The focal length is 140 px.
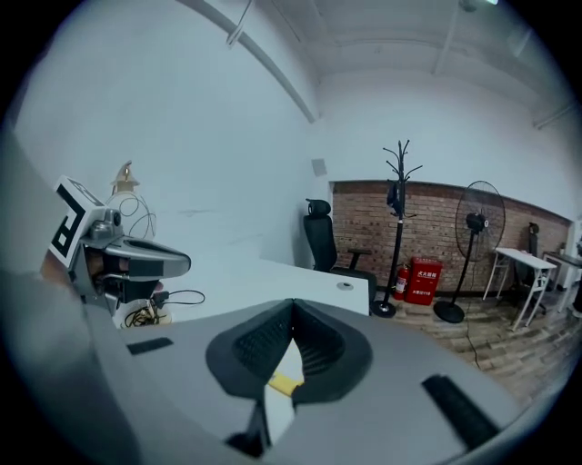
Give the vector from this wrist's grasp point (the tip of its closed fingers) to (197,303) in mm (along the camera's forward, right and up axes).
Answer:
(271, -312, -189)

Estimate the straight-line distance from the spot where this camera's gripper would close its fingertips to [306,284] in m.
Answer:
0.483

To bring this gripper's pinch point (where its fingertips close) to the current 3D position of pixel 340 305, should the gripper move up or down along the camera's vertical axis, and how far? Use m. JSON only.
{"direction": "down", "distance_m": 0.193}

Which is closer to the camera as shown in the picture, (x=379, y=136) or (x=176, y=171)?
(x=176, y=171)

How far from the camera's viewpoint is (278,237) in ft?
3.386

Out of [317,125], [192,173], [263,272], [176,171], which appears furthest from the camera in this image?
[317,125]

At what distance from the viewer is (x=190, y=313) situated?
32.7 centimetres

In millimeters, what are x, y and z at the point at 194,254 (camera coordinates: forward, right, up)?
(474, -391, -91)

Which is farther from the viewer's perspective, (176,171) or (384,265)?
(384,265)

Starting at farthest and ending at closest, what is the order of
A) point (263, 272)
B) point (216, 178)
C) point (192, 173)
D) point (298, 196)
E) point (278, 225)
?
point (298, 196), point (278, 225), point (263, 272), point (216, 178), point (192, 173)

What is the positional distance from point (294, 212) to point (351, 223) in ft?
3.148

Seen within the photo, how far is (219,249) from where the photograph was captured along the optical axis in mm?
585

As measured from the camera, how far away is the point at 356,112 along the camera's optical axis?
4.482 ft

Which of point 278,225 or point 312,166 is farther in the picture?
point 312,166

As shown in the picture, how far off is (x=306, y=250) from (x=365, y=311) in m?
1.215

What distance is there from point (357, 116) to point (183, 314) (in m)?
2.370

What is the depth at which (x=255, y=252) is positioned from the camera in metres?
0.804

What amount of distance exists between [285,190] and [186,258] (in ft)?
3.271

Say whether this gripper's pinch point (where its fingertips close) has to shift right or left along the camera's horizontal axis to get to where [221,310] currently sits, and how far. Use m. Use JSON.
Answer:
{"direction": "left", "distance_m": 0.219}

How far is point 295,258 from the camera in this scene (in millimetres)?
1322

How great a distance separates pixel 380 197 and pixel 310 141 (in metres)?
1.136

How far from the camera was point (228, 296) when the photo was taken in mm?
448

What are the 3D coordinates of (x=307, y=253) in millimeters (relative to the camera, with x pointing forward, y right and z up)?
(1640, 183, -266)

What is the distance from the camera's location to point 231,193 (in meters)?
0.624

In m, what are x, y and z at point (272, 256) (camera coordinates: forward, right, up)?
(0.971, -0.146, -0.178)

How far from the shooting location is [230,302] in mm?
414

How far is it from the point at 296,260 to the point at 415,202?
64.60 inches
